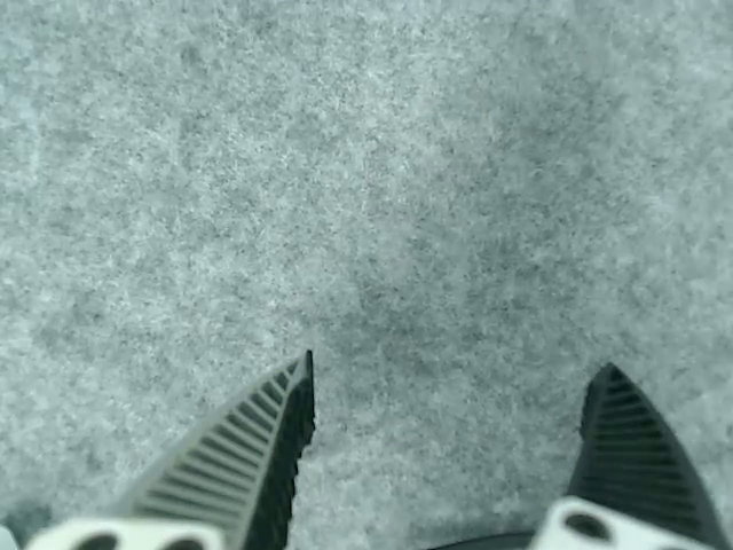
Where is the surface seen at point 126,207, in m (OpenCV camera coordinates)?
(-0.068, -0.020, 0.148)

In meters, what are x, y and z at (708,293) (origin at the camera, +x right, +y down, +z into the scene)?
(0.118, 0.006, 0.179)

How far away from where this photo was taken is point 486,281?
0.17m

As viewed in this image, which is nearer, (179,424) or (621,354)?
(179,424)

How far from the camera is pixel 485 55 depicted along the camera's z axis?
0.532 ft

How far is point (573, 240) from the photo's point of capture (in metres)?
0.17

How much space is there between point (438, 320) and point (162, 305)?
0.273 feet

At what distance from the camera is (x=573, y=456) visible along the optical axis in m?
0.17

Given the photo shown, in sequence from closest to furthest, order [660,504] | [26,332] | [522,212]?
[660,504] < [26,332] < [522,212]

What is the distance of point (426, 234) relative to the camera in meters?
0.16

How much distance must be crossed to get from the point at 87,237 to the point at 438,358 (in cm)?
10.9

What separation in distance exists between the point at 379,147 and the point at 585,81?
0.07m

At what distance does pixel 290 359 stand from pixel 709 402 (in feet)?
0.48

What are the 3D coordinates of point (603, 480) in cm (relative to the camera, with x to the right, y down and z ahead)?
(3.7, 3.1, 8.0)

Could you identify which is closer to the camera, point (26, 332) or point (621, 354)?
point (26, 332)

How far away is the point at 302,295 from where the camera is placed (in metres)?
0.16

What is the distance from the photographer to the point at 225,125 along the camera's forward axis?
0.15 metres

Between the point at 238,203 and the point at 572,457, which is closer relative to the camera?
the point at 238,203

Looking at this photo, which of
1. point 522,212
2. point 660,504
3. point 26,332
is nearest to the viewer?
point 660,504

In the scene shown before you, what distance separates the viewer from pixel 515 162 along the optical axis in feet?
0.54

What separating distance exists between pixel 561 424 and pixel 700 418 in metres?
0.05

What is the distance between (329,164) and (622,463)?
0.11 meters

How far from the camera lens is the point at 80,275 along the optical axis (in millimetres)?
147
